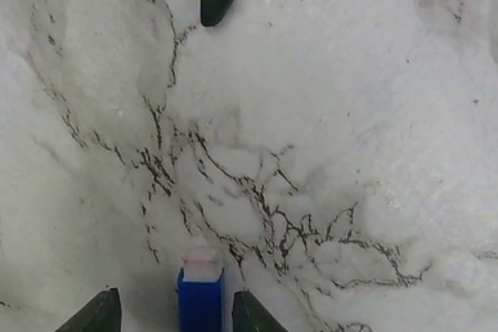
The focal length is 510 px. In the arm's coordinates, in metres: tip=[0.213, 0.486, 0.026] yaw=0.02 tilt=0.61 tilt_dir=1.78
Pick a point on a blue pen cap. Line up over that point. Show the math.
Blue pen cap: at (203, 270)
Where the gripper would land: (174, 301)
Offset right in the image: about 0.008 m
Offset up in the image: about 0.010 m
Image right, in the arm's axes = (cos(yaw), sin(yaw)) = (cos(0.02), sin(0.02)) = (1.000, 0.020)
Image up, in the arm's axes = (-sin(yaw), cos(yaw)) = (-0.020, 1.000)
Move = offset right * image right + offset up * image up = 0.008 * (1.000, 0.020) + 0.010 * (-0.020, 1.000) = (0.008, 0.010) m
Goal = tip + move = (0.213, 0.486) + (0.008, 0.010) = (0.221, 0.496) m
Length of the move = sqrt(0.008^2 + 0.010^2) = 0.013 m
Already lined up (within 0.02 m)? 0.013 < 0.02, so yes
